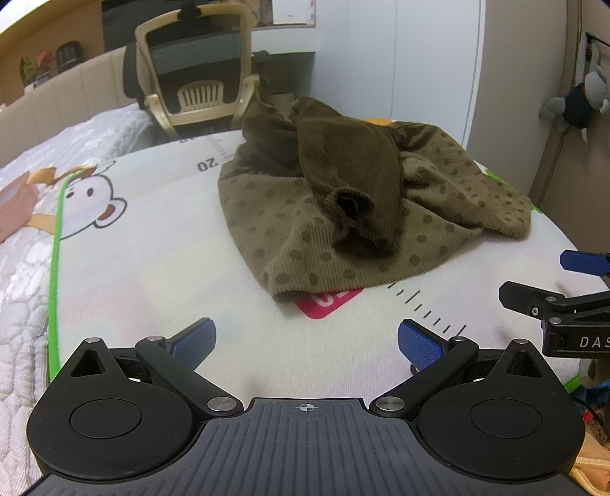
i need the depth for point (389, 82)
91.4 centimetres.
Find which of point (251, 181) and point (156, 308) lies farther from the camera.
Point (251, 181).
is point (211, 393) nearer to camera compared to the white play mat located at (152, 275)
Yes.
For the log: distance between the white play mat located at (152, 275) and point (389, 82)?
105.4 centimetres.
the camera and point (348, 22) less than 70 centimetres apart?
No.
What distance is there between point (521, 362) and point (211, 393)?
9.9 centimetres.
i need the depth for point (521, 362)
7.4 centimetres.
